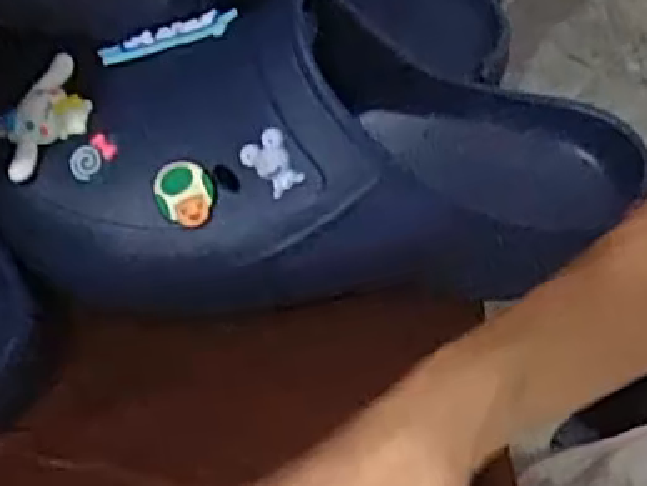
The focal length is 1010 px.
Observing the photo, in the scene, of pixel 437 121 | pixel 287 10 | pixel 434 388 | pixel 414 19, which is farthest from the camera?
pixel 414 19

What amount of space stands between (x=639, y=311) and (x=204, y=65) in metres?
0.21

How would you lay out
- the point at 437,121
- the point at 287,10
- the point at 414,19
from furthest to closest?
the point at 414,19
the point at 437,121
the point at 287,10

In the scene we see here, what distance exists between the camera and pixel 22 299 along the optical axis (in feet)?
1.41

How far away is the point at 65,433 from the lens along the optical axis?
1.415 ft

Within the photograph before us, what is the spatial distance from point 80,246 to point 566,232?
0.697 feet

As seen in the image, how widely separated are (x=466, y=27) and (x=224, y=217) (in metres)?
0.22

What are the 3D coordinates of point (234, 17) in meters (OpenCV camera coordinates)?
(-0.039, -0.097, 0.448)

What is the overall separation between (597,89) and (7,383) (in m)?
1.18

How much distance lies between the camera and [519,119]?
0.48 m

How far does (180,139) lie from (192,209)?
0.099 ft

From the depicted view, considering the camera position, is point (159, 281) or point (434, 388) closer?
point (434, 388)

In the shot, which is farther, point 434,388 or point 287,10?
point 287,10

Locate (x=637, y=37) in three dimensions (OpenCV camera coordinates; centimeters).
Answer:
(47.1, -30.5, 153.1)

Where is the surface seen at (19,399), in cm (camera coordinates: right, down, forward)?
(-13.1, 6.7, 43.1)

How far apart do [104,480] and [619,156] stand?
0.27 metres

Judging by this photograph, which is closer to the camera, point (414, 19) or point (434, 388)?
point (434, 388)

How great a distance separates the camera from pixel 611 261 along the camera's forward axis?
365 millimetres

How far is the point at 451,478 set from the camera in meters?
0.30

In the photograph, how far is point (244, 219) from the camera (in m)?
0.43

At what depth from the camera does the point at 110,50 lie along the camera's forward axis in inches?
18.33

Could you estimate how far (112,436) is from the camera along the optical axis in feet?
1.42

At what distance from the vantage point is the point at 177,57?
0.45 meters
